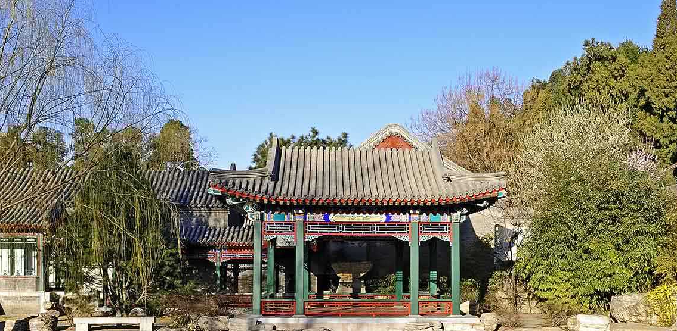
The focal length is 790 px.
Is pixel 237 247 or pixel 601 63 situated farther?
pixel 601 63

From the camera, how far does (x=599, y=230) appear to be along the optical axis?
1614cm

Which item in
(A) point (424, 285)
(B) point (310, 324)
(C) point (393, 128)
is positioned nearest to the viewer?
(B) point (310, 324)

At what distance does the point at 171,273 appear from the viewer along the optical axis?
16.0 metres

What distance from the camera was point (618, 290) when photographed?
16038 millimetres

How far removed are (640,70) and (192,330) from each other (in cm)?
2018

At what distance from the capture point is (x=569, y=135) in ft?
74.1

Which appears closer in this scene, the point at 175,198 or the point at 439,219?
the point at 439,219

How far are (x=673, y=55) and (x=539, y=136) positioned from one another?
7597mm

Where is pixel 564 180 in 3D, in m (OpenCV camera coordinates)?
(5.02, 0.33, 17.31)

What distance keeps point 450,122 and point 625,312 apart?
692 inches

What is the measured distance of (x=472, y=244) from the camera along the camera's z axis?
22.0 m

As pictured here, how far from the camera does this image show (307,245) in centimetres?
1791

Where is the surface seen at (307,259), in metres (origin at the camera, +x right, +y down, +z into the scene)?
(-0.69, 2.10, 17.62)

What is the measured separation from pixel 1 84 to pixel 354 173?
659 cm

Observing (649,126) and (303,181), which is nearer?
(303,181)

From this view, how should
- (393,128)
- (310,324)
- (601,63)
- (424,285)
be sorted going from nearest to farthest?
(310,324) → (424,285) → (393,128) → (601,63)

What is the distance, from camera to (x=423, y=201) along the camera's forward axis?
47.8ft

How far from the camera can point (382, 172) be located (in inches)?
629

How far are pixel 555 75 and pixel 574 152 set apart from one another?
16.5 m

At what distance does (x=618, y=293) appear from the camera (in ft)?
52.9

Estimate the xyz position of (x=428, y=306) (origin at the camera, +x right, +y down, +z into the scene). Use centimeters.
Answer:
(176, 275, 1524)

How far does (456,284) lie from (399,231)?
152cm
